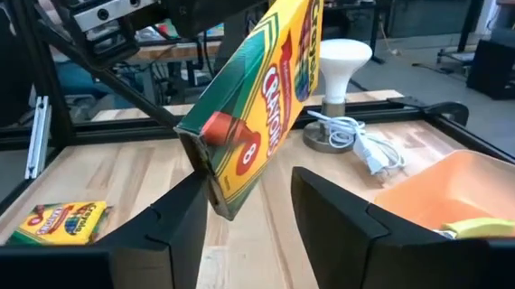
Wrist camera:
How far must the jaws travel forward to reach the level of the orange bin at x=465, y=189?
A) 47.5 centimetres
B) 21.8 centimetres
B
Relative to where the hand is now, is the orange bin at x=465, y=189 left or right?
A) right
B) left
A
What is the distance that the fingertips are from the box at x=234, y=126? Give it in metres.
0.025 metres
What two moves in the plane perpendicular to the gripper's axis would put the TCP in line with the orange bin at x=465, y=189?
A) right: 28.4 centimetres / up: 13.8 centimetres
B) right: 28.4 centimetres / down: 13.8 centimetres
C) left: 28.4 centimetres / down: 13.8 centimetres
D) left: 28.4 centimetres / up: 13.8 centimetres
B
